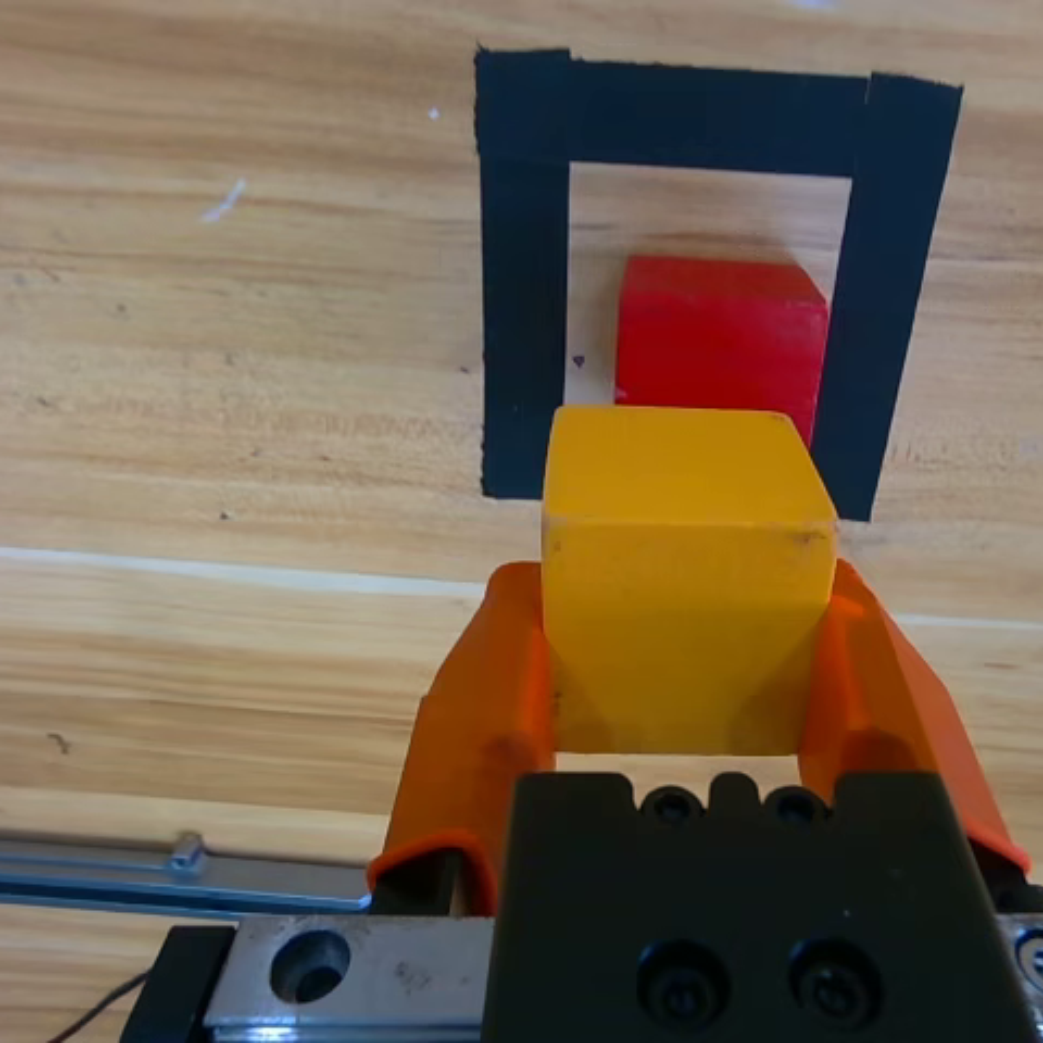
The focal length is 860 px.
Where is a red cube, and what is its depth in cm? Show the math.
Position in the image: (722, 346)
Endpoints: (620, 325), (821, 357)
Size in the image = √((821 - 620)² + (357 - 325)²) = 204 px
True size ≈ 4.0 cm
Distance from the camera = focal length × true size / size in the image = 860 × 4.0 / 204 = 16.9 cm
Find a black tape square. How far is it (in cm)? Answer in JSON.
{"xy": [524, 285], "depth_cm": 19.9}
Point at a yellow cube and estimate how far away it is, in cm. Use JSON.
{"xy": [685, 570], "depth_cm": 11.8}
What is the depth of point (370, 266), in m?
0.198
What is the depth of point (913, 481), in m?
0.219
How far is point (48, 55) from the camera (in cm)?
18.0
